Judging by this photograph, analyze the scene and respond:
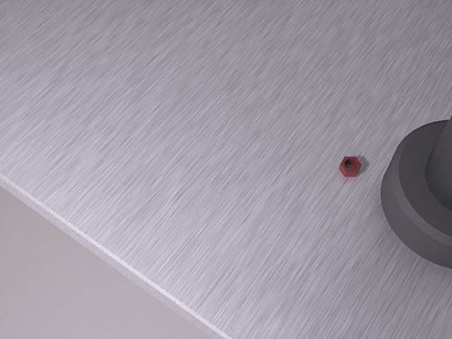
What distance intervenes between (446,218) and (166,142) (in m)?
0.194

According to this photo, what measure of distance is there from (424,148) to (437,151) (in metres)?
0.032

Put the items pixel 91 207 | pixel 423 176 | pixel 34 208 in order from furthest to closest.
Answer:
1. pixel 34 208
2. pixel 91 207
3. pixel 423 176

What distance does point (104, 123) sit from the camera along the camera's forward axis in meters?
0.415

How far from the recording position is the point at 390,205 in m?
0.358

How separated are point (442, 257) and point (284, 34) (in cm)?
21.8

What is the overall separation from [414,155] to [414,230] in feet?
0.161

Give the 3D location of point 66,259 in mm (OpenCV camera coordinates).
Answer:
(-319, 180, 1129)

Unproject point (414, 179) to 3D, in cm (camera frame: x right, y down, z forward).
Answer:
(11.6, 0.6, 34.8)

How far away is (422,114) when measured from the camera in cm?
41.8

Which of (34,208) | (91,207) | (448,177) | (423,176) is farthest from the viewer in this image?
(34,208)

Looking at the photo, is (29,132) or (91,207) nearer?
(91,207)

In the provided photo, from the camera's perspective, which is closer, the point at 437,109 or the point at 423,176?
the point at 423,176

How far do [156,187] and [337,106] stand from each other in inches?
5.84

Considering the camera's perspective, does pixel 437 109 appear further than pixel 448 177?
Yes

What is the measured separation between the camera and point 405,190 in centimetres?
34.4

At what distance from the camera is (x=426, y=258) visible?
35.3 cm

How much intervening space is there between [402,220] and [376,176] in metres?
0.052

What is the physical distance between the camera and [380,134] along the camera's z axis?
1.341ft

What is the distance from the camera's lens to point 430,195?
1.120 feet

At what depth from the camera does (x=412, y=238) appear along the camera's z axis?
348 millimetres

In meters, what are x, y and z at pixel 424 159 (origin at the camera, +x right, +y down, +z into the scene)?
(0.125, -0.006, 0.355)

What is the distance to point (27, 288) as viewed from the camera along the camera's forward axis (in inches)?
43.23
